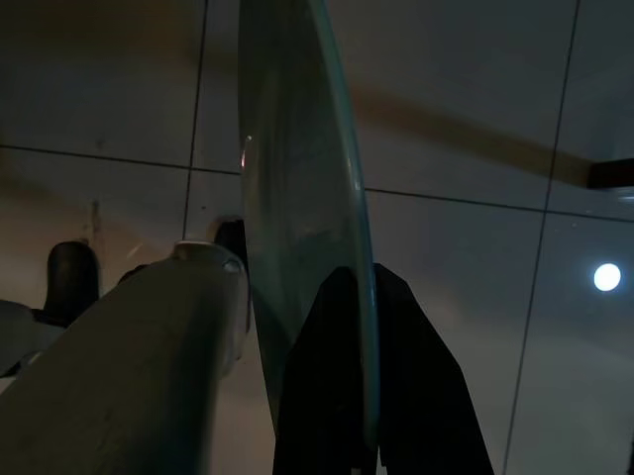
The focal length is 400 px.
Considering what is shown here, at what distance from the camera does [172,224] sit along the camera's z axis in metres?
0.63

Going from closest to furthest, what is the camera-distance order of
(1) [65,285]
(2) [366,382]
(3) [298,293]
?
(2) [366,382] < (3) [298,293] < (1) [65,285]

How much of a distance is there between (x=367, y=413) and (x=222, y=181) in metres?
0.60

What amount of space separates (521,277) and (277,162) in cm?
66.7

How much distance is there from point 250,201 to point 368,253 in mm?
125

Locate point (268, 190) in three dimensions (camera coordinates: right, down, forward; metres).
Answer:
(-0.019, -0.017, 0.166)

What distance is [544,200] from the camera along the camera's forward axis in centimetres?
69.1

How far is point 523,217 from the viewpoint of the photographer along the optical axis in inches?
27.15

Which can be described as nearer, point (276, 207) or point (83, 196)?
point (276, 207)

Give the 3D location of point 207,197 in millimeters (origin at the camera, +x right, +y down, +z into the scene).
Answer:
(-170, -54, 633)

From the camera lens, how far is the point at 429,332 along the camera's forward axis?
0.08 m

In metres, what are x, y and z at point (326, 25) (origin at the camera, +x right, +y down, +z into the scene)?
(0.002, -0.039, 0.076)

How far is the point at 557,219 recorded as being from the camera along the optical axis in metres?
0.69

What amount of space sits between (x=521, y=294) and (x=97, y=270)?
0.71 metres

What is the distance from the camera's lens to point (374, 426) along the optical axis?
0.218ft

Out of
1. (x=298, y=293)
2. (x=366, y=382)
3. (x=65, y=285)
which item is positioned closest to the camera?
(x=366, y=382)

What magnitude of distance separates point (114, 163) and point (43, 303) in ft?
0.82

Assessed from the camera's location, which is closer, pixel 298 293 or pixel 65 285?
pixel 298 293

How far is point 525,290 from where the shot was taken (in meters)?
0.70

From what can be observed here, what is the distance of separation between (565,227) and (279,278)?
696 mm

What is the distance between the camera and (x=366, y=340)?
0.232 feet

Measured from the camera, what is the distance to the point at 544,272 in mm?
698
